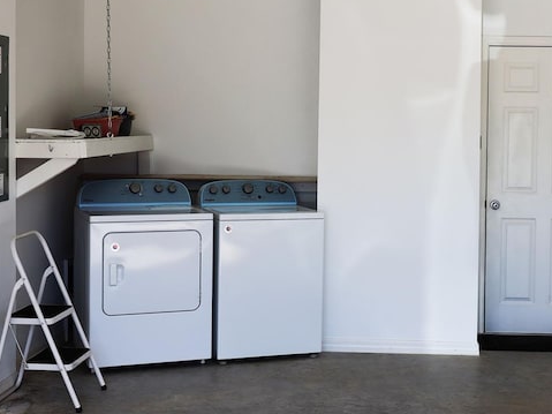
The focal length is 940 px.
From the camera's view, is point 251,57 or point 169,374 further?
point 251,57

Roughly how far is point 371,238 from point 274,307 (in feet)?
2.71

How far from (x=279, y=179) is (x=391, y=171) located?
873mm

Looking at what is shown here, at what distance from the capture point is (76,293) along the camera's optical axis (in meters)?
6.11

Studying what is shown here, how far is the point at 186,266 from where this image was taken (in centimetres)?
577

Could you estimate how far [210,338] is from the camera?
589 centimetres

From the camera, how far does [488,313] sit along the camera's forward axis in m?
6.87

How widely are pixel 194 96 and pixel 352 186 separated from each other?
147 centimetres

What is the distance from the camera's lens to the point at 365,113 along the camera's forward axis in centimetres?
624

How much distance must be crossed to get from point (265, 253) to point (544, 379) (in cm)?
185

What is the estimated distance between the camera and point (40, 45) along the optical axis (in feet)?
19.7

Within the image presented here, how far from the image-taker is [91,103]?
271 inches

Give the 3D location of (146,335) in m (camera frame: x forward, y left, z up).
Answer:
(5.72, 0.79, -0.78)

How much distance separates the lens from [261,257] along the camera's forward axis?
234 inches

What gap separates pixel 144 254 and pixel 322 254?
1173mm

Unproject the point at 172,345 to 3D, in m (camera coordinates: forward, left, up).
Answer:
(5.80, 0.64, -0.85)

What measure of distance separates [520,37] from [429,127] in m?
1.11

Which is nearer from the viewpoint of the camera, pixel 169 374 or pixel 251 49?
pixel 169 374

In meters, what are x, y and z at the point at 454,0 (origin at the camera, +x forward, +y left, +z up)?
(6.20, -1.16, 1.35)

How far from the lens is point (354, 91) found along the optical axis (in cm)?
624

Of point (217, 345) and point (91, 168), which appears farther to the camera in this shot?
point (91, 168)
